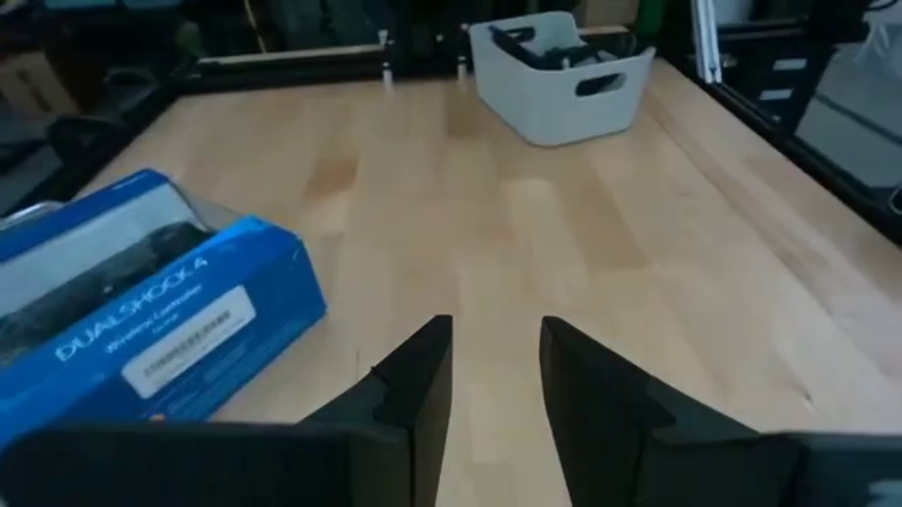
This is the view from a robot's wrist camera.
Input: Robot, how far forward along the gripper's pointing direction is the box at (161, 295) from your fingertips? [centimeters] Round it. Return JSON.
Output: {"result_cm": 12}
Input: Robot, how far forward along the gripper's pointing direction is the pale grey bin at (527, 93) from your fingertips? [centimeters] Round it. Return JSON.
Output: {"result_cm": 38}
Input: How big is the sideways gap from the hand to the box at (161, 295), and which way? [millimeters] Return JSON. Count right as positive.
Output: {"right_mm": -168}
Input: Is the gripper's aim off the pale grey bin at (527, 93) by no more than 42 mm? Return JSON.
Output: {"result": false}
